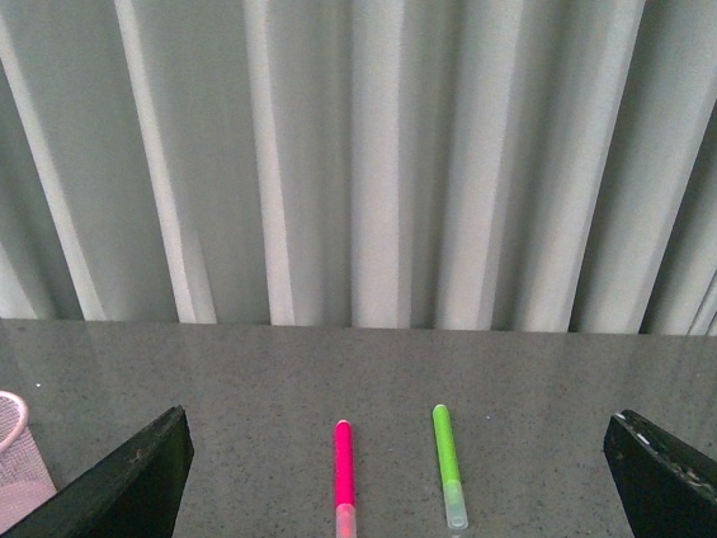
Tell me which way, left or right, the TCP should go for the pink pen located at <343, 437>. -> left
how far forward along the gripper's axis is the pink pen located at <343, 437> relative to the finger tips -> approximately 0.27 metres
